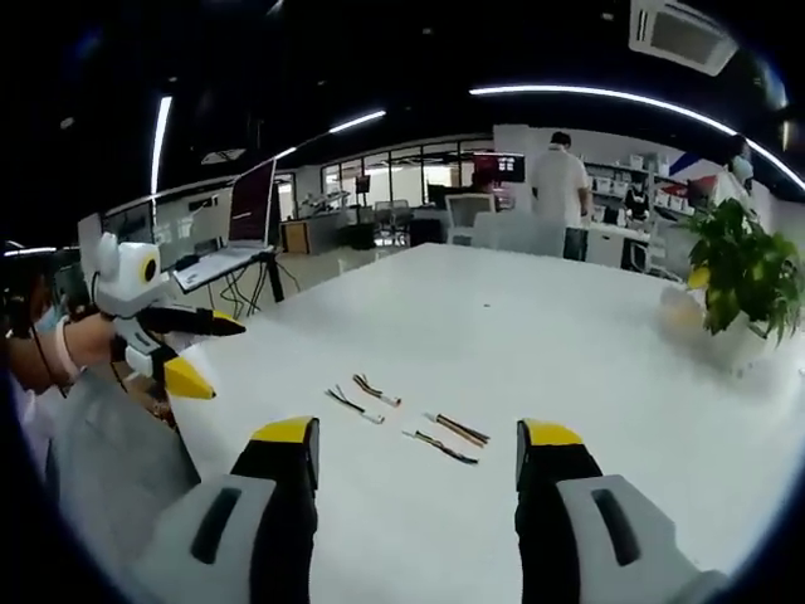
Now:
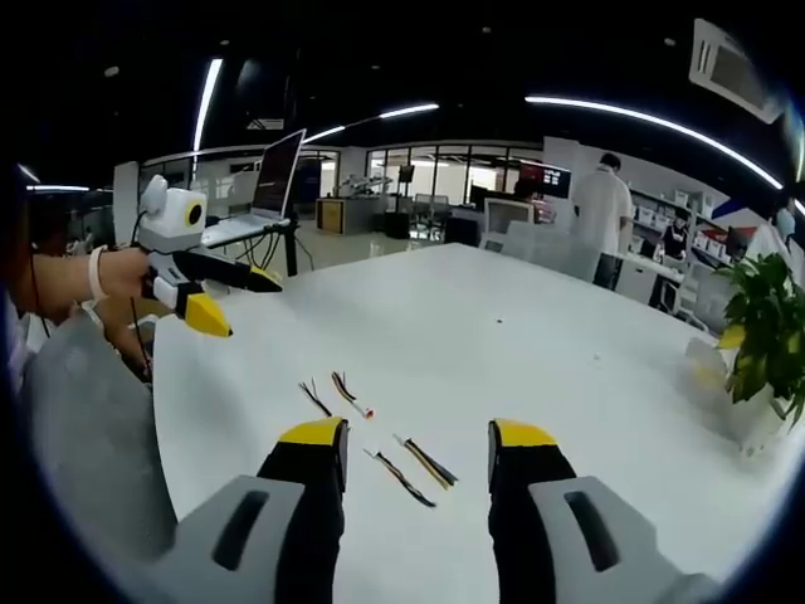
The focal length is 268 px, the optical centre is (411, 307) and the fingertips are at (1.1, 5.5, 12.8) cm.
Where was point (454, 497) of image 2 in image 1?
[490, 452]
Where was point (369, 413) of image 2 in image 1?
[397, 401]
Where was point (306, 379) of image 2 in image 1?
[330, 386]
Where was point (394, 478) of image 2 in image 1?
[434, 448]
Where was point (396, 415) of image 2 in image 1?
[423, 397]
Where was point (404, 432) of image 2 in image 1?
[433, 410]
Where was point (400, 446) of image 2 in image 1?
[433, 422]
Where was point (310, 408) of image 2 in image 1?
[340, 409]
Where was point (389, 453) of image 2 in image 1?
[426, 430]
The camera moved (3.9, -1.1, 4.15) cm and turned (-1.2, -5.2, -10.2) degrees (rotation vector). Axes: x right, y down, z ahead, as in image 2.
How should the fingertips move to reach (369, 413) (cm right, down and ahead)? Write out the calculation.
In image 1: (397, 401)
Lens distortion: small
Corrected for the turn = (397, 401) rotated by (1.2, 5.2, 10.2) degrees = (405, 393)
Disparity in x = 405 - 369 = 36 px
Pixels from centre = 405 - 411 = -6 px
Depth = (focal length * move right - pixels from centre * move ahead) / disparity = (268 * 3.9 - (-6) * 4.15) / 36 = (1045.2 - (-24.9)) / 36 = 1070.1 / 36 = 29.7 cm
Right of the camera ≈ -5.0 cm
Down from the camera ≈ 12.5 cm
From the fingertips = (right, down, depth) - fingertips = (-5.0, 12.5, 29.7) - (1.1, 5.5, 12.8) = (-6.1, 7.0, 16.9) cm
Between the fingers? no
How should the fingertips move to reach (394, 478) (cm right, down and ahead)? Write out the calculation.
In image 1: (434, 448)
Lens distortion: too large to triangulate
Depth by eye ≈ 21.2 cm
Right of the camera ≈ -1.6 cm
Down from the camera ≈ 15.9 cm
From the fingertips = (right, down, depth) - fingertips = (-1.6, 15.9, 21.2) - (1.1, 5.5, 12.8) = (-2.7, 10.4, 8.4) cm
Between the fingers? no
